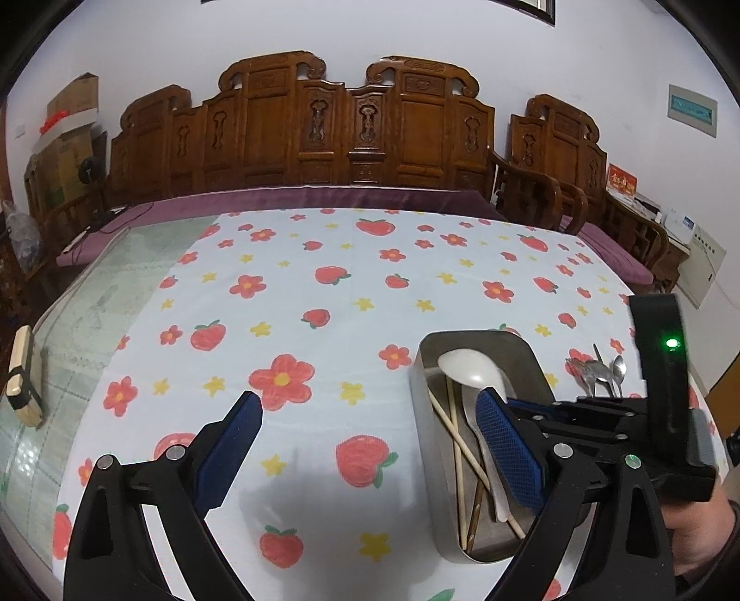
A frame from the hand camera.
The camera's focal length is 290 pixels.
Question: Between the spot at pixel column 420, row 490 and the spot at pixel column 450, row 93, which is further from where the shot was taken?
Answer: the spot at pixel column 450, row 93

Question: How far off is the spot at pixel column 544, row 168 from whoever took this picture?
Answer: 112.2 cm

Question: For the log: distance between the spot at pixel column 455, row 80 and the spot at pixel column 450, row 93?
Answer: 8.6 cm

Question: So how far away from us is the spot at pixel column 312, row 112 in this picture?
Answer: 101.1 cm

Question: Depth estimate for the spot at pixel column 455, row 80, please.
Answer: 94.0 cm

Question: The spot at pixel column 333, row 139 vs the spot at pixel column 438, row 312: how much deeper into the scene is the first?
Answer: 70.4 cm

